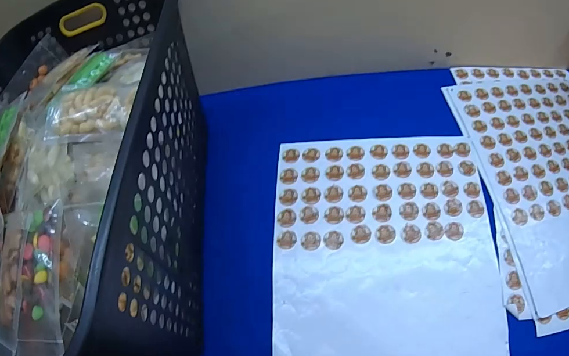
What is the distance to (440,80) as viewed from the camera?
26.19 inches

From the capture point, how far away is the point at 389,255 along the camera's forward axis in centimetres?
51.2

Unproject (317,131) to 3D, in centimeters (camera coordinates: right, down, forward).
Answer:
(6.0, -8.6, 65.4)

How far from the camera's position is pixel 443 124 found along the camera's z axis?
613mm

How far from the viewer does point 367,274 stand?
505 mm

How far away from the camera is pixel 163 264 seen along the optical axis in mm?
349

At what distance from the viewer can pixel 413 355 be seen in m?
0.43

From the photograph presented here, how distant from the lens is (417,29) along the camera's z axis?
65.2 cm

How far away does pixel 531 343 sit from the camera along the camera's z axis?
1.280ft

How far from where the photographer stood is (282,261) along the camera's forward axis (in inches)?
21.25
